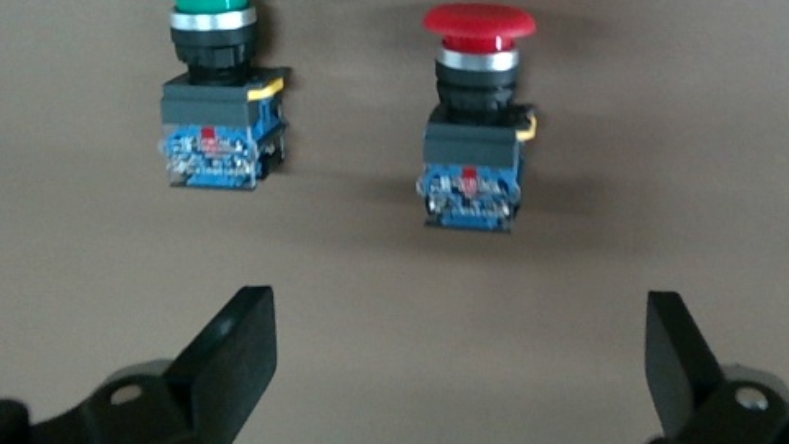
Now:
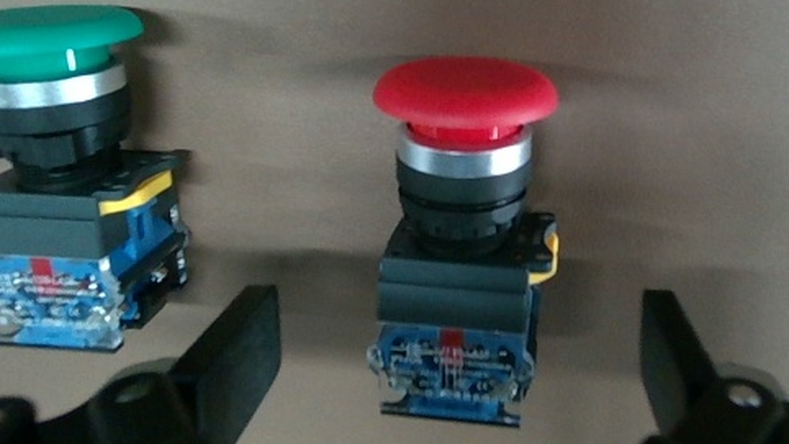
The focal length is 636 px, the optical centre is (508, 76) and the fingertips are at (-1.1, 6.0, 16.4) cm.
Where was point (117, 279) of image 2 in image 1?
[255, 142]
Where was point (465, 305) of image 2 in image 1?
[478, 151]
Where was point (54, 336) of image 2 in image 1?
[213, 180]
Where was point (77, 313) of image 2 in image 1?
[230, 164]
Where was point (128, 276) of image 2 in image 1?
[260, 142]
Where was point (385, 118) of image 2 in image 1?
[428, 38]
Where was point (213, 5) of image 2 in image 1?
out of view
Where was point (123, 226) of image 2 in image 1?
[257, 110]
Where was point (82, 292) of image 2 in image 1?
[234, 150]
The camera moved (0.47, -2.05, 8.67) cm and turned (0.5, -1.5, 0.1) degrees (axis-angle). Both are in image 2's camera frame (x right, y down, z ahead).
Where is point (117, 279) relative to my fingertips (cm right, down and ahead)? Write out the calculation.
Match in image 1: (255, 142)
Lens distortion: small
Corrected for the turn = (255, 142) rotated by (-0.5, 1.5, -0.1) degrees = (274, 147)
Disparity in x = 274 − 117 = 157 px
Pixels from centre = 274 − 508 = -234 px
Depth = (focal length × move right − pixels from centre × move ahead) / disparity = (636 × 0.47 − (-234) × 8.67) / 157 = (298.92 − (-2028.78)) / 157 = 2327.7 / 157 = 14.8 cm
Right of the camera = (x − centre x) × depth / focal length = (117 − 508) × 14.8 / 636 = -9.1 cm
Down from the camera = (y − centre y) × depth / focal length = (279 − 76) × 14.8 / 636 = 4.7 cm
From the fingertips = (right, down, depth) − fingertips = (-9.1, 4.7, 14.8) − (-1.1, 6.0, 16.4) = (-8.0, -1.3, -1.6) cm
Between the fingers? no
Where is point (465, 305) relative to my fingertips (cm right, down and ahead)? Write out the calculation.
Match in image 1: (478, 151)
Lens distortion: small
Corrected for the turn = (478, 151) rotated by (-0.5, 1.5, -0.1) degrees = (495, 157)
Disparity in y = 157 − 305 = -148 px
Pixels from centre = 157 − 76 = 81 px
Depth = (focal length × move down − pixels from centre × move ahead) / disparity = (636 × (-2.05) − 81 × 8.67) / (-148) = (-1303.8 − 702.27) / (-148) = -2006.07 / (-148) = 13.6 cm
Right of the camera = (x − centre x) × depth / focal length = (465 − 508) × 13.6 / 636 = -0.9 cm
Down from the camera = (y − centre y) × depth / focal length = (305 − 76) × 13.6 / 636 = 4.9 cm
From the fingertips = (right, down, depth) − fingertips = (-0.9, 4.9, 13.6) − (-1.1, 6.0, 16.4) = (0.2, -1.1, -2.8) cm
Between the fingers? maybe
